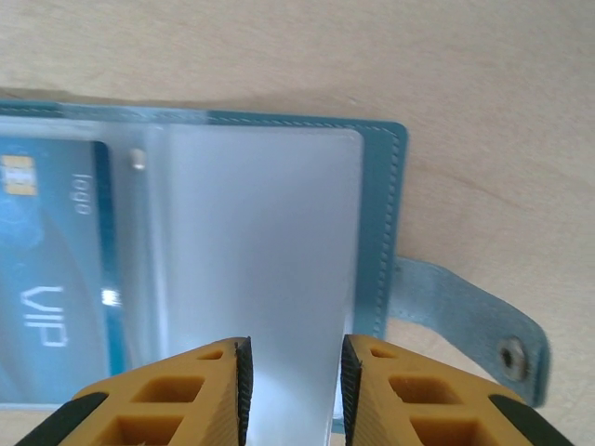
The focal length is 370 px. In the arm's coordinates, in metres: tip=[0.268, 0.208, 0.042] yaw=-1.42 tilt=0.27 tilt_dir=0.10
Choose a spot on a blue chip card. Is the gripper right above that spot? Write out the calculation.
Blue chip card: pixel (60, 322)
Spot straight below the gripper: (297, 313)
Gap right in the image ≈ -0.076 m
Gap up in the image ≈ -0.004 m
Image right, in the arm's axes = (cos(yaw), sin(yaw)) = (cos(-1.42), sin(-1.42)) = (0.150, -0.989)
Image up, in the arm's axes = (-sin(yaw), cos(yaw)) = (0.989, 0.150)
Move = gap right × image right + gap up × image up = -0.076 × (0.150, -0.989) + (-0.004) × (0.989, 0.150) = (-0.015, 0.075) m
New position = tip + move = (0.268, 0.208) + (-0.015, 0.075) = (0.253, 0.283) m
Length of the move = √((-0.015)² + 0.075²) = 0.076 m
Lined up (within 0.02 m)? 0.076 ≥ 0.02, so no
